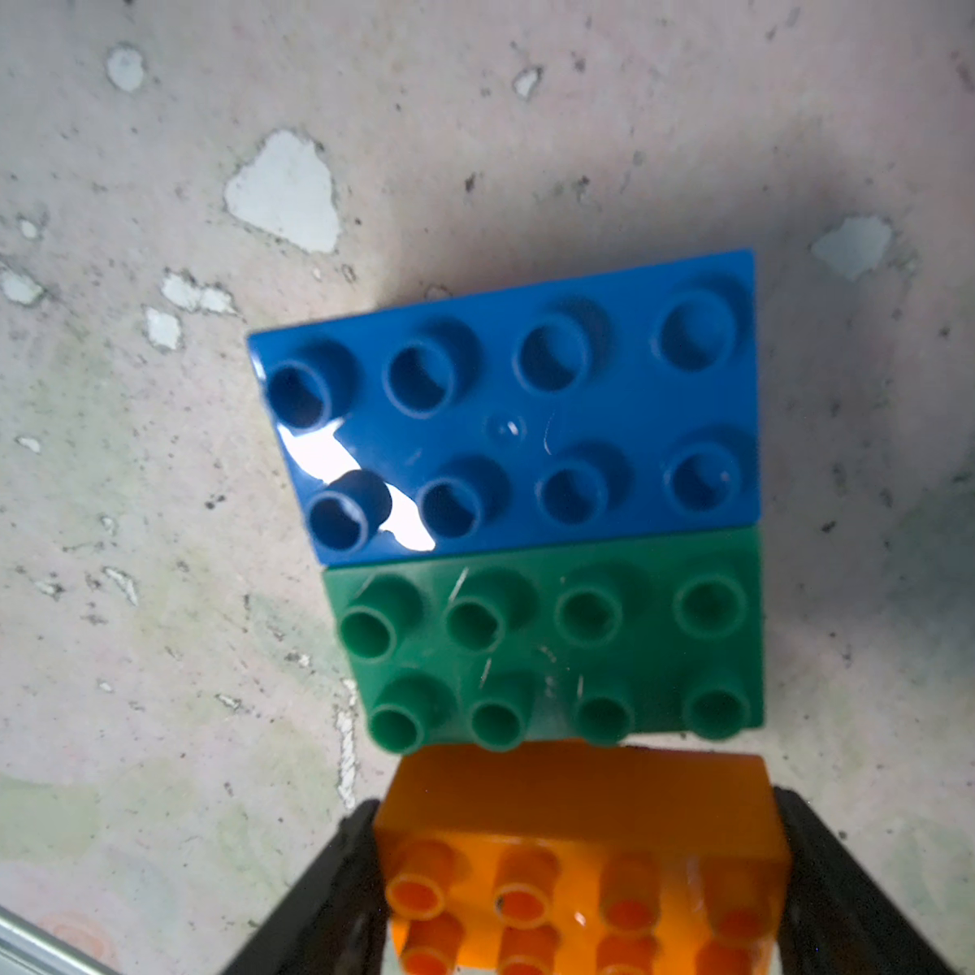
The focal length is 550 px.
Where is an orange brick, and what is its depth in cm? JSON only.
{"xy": [578, 789], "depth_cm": 8.6}
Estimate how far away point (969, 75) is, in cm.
8.6
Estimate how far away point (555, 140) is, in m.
0.09
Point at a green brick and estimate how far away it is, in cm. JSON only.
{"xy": [554, 642], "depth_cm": 8.0}
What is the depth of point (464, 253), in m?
0.10
